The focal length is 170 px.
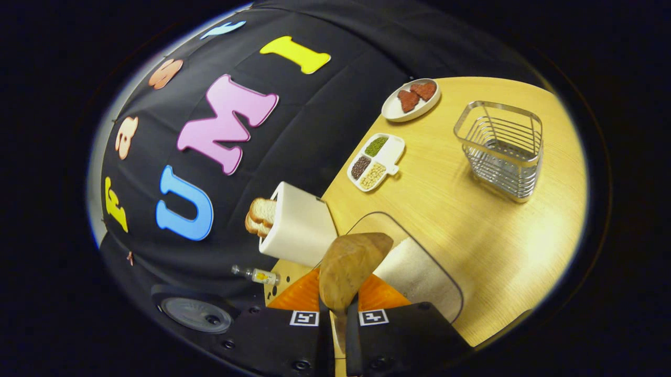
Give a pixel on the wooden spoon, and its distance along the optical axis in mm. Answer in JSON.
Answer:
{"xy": [348, 266], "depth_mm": 88}

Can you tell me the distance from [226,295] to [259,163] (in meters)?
0.851

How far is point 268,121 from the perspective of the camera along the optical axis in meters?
0.509

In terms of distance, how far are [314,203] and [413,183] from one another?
252 mm

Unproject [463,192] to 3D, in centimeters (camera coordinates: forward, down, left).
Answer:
(19.1, 0.0, -18.0)

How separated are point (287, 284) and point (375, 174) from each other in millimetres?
471

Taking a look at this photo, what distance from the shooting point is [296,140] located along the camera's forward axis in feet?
1.853

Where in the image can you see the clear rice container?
(419,277)

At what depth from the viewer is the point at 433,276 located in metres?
0.166

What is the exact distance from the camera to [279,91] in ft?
1.589

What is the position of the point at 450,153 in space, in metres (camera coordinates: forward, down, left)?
(0.232, -0.075, -0.193)

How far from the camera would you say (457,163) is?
0.706 ft

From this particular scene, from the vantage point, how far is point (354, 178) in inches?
17.20

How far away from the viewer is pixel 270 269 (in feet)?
2.187

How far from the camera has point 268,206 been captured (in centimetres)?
35.6

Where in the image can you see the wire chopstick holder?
[500,149]

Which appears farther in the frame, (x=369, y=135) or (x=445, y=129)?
(x=369, y=135)

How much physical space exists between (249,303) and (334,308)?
1.038 metres

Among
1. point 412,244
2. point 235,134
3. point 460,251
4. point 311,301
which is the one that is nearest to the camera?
point 311,301

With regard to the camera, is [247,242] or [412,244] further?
[247,242]
